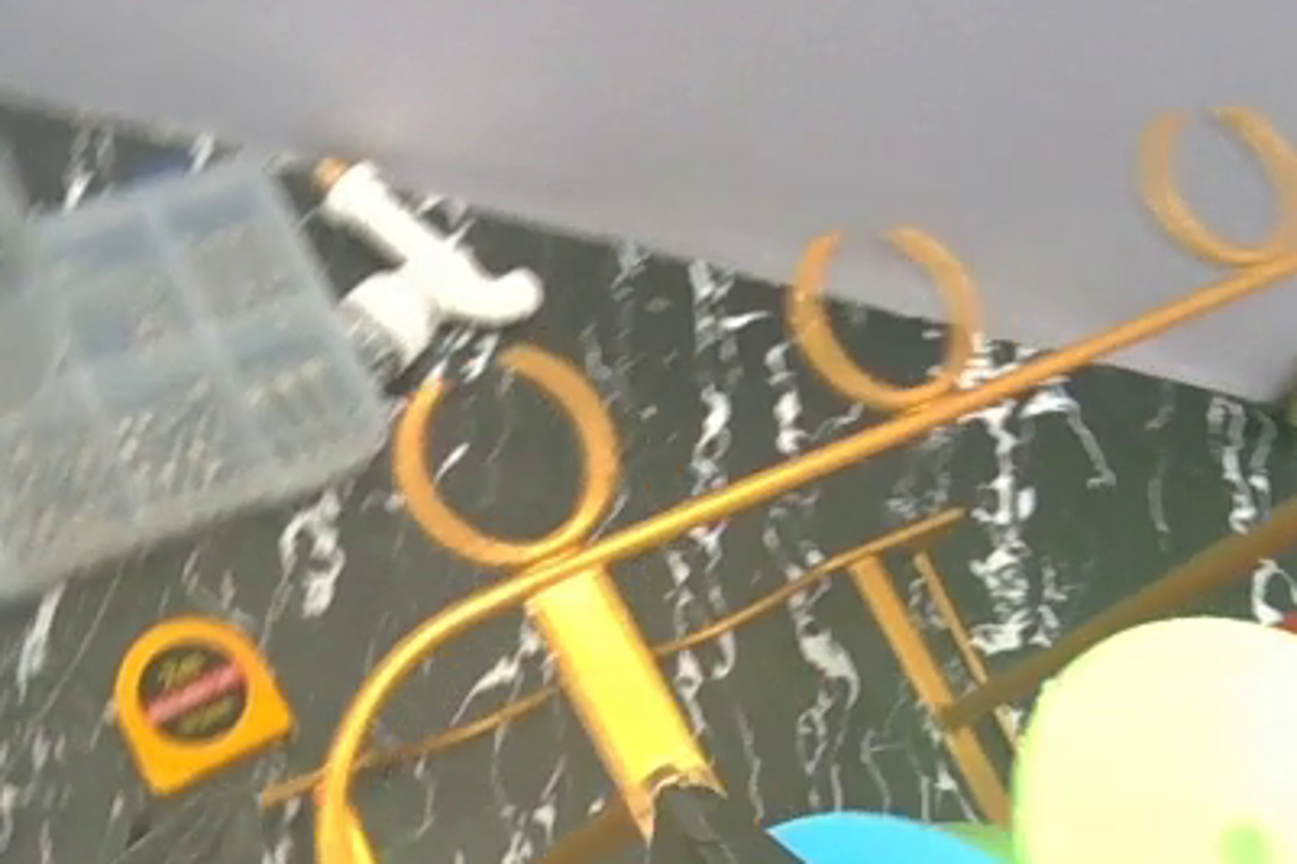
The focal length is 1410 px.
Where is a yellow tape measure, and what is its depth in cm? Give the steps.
Position in the image: (198, 687)
Edge pixels: (157, 625), (226, 764)
Size in the image = sqrt((226 - 157)**2 + (764 - 625)**2) = 155 px
Physical size ~ 5.8 cm
Depth = focal length * physical size / size in the image = 1410 * 5.8 / 155 = 52.8 cm
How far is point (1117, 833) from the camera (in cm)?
21.1
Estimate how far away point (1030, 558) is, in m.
0.623
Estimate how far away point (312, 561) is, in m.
0.561
